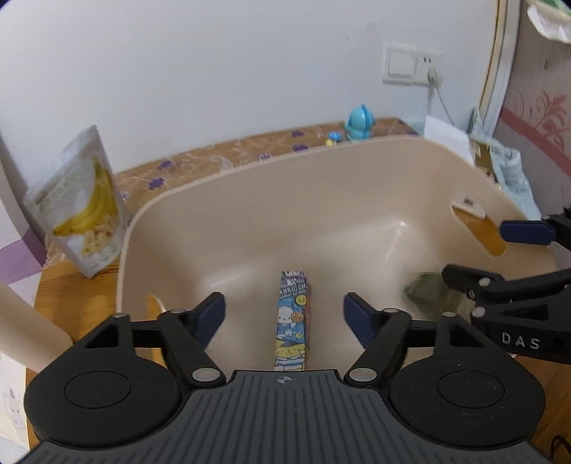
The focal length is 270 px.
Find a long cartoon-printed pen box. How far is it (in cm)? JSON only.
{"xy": [292, 337], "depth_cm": 20.4}
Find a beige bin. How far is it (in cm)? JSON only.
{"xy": [363, 216], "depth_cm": 29.1}
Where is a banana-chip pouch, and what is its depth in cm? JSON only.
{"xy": [76, 203], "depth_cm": 22.6}
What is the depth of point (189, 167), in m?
0.422
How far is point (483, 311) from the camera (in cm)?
10.3
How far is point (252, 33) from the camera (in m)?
0.339
